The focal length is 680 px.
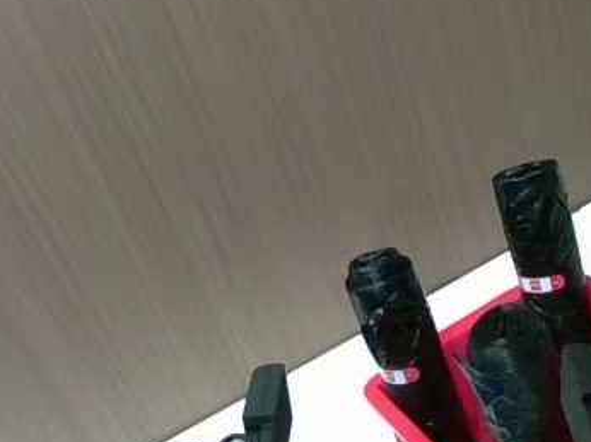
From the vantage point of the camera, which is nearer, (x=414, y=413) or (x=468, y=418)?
(x=414, y=413)

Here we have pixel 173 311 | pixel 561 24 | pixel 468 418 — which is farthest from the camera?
pixel 561 24

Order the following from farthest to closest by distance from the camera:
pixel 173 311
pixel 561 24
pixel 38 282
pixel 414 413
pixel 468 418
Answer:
pixel 561 24, pixel 173 311, pixel 38 282, pixel 468 418, pixel 414 413

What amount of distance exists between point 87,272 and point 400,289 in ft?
0.871

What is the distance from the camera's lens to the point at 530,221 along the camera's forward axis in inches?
16.44

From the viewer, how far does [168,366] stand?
0.589 m

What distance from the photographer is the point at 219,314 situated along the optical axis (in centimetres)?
59.1

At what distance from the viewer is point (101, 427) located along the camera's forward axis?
585mm

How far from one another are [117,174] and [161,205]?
0.041m

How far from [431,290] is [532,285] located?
224mm

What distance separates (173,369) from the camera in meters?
0.592

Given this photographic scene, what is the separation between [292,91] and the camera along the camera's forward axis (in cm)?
55.9

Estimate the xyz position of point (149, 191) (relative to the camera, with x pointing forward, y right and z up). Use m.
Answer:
(0.546, -0.111, 0.024)

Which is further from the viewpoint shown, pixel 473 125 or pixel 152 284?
pixel 473 125

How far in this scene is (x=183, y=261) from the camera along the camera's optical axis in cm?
56.9

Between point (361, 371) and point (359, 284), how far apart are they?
22.1 centimetres

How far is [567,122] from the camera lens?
65.6cm

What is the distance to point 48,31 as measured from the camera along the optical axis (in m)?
0.494

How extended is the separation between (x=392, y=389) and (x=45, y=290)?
0.910 feet

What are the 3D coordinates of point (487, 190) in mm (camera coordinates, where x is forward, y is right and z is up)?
(647, 190, 30)

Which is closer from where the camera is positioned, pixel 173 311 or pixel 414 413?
pixel 414 413

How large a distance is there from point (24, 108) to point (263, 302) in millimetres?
244

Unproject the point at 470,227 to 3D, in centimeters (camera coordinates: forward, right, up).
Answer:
(65.2, 17.3, -0.7)
